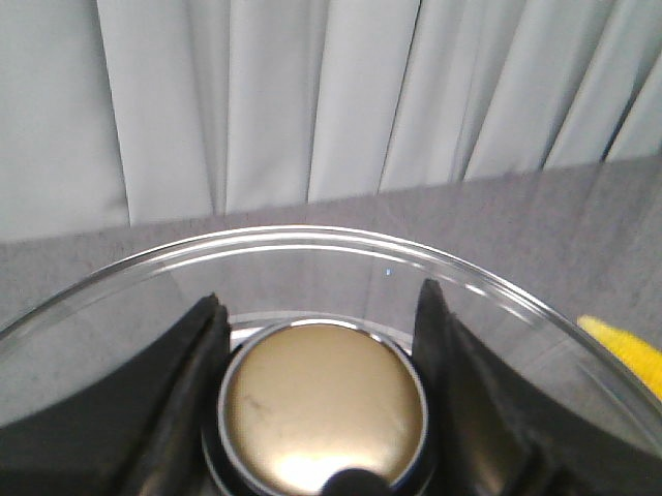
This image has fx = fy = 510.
Measure the spot at pixel (x=467, y=365) to the spot at pixel (x=492, y=373), straight line. [centimeters] Return JSON. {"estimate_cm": 0.6}
From the camera, how far is the spot at pixel (x=188, y=341)? [centimeters] Return JSON. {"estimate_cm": 9.5}
How far off is the spot at pixel (x=10, y=163) from whoever took this picture? [centimeters] Return JSON. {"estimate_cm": 42.8}
